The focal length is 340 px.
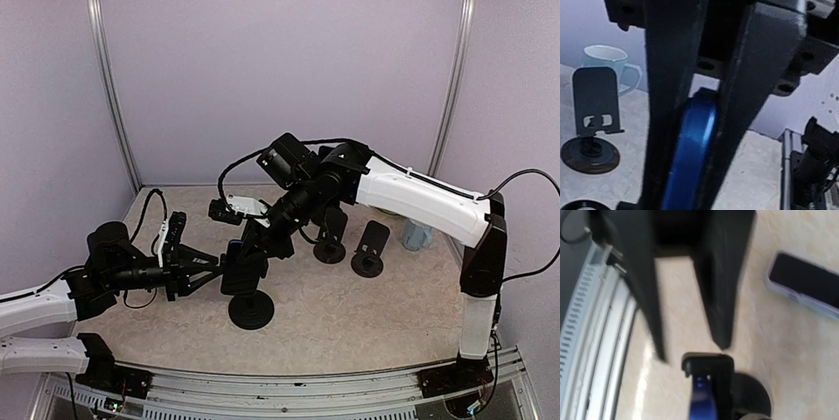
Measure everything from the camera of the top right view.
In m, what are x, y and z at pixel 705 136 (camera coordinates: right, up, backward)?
(0.002, -0.008, -0.092)

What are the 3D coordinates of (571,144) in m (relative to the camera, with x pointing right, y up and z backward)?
(-0.201, -0.059, -0.511)

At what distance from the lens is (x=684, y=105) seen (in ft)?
0.350

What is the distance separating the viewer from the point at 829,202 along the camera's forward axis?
0.590m

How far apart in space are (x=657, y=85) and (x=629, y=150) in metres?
0.472

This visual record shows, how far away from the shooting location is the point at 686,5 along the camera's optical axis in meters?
0.108

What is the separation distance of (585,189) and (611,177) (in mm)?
50

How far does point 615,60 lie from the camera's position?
59.8cm

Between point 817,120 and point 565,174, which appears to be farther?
point 817,120

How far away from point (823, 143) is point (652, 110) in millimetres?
500

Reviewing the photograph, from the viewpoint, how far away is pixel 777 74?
10.9 centimetres

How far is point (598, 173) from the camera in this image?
48.2 centimetres

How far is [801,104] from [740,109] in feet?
2.425

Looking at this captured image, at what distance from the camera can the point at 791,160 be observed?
676 millimetres

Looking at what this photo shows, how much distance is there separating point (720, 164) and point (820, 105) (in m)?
0.488

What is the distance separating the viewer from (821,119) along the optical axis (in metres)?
0.551

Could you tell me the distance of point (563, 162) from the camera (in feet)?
1.572

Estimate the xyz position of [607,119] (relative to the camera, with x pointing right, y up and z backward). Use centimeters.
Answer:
(-13.4, -1.9, -48.8)

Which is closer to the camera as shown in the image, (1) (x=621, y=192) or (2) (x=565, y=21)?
(1) (x=621, y=192)

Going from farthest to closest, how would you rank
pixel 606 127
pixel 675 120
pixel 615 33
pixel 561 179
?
pixel 615 33 → pixel 606 127 → pixel 561 179 → pixel 675 120

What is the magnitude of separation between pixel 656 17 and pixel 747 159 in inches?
22.14

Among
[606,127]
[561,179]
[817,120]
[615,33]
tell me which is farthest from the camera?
[615,33]

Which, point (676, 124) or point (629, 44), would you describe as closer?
point (676, 124)
